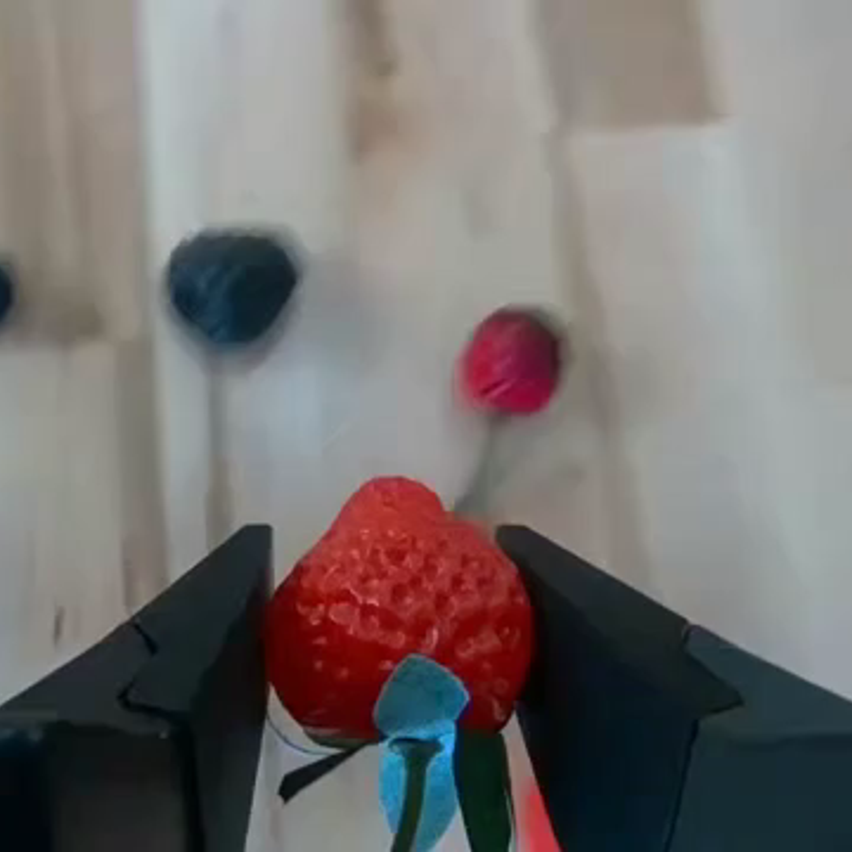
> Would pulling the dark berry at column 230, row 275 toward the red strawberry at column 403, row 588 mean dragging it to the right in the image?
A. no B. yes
B
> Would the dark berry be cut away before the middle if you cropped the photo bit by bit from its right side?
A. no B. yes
A
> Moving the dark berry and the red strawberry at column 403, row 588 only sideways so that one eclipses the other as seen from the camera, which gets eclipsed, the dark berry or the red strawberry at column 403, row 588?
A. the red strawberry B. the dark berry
B
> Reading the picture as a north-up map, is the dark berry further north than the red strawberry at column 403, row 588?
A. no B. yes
B
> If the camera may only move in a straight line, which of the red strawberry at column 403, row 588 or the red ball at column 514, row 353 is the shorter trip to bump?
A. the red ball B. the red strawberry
B
